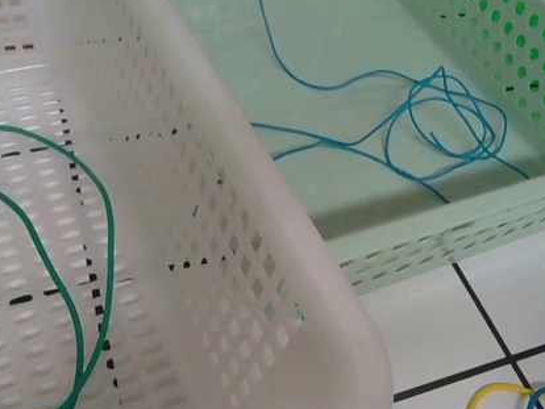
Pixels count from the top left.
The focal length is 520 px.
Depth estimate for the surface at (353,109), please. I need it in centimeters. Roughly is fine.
Approximately 37 centimeters.
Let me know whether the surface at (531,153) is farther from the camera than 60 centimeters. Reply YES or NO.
NO
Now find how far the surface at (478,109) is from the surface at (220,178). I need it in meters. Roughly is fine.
Best guess: 0.26 meters.
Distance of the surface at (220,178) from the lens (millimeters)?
The camera is 194 millimeters from the surface at (220,178).
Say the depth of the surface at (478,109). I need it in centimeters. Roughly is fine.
Around 39 centimeters.
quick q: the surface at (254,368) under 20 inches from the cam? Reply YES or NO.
YES
